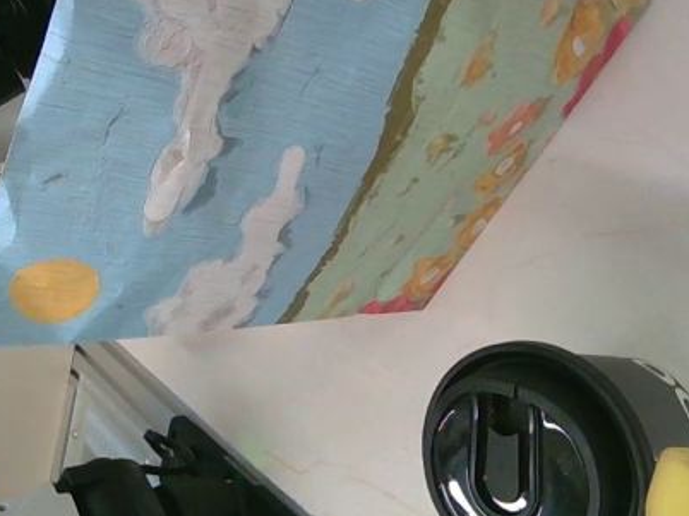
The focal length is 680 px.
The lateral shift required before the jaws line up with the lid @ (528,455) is 7.3 centimeters right.
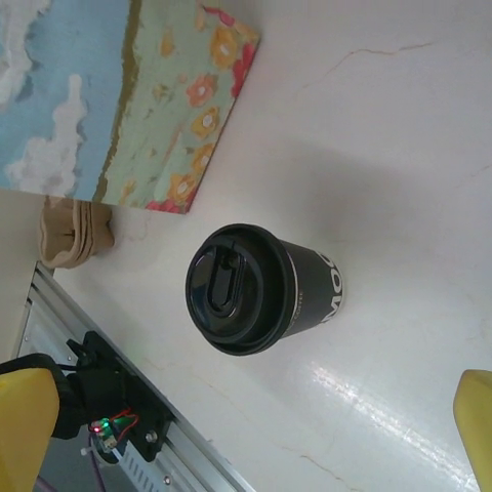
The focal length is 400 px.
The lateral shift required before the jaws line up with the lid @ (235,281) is 1.2 centimeters left.
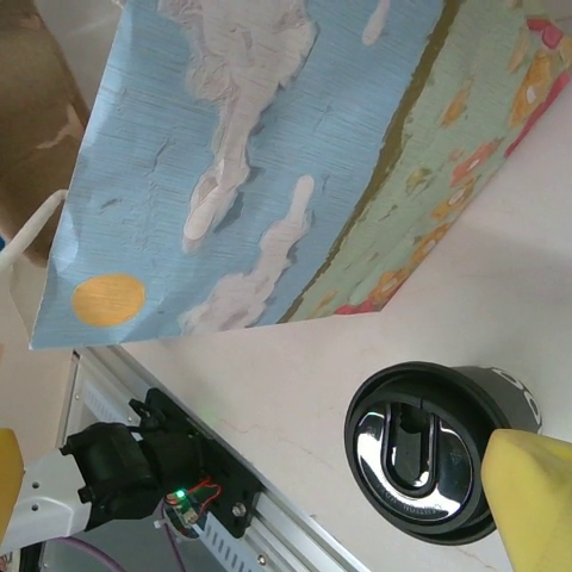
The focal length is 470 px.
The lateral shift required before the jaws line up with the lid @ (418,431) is 8.0 centimeters right.
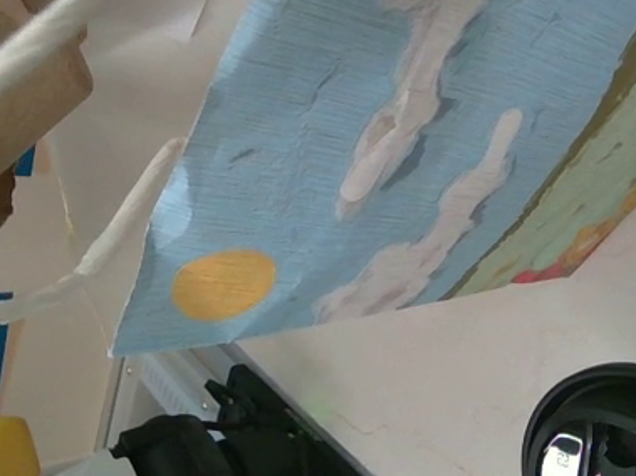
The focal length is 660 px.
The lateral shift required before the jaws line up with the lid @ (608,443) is 8.7 centimeters right.
